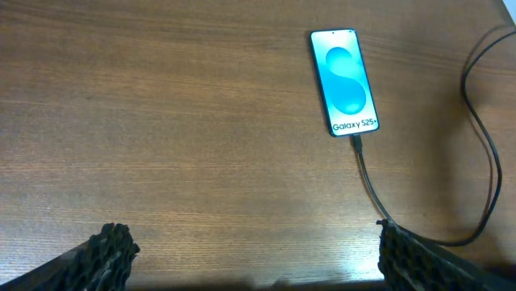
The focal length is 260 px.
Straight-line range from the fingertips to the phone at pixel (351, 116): 31.2cm.
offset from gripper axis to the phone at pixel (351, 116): Right: 13.1cm, then down: 5.3cm.
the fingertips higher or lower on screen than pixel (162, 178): Lower.
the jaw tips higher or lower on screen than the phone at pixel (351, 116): Lower.
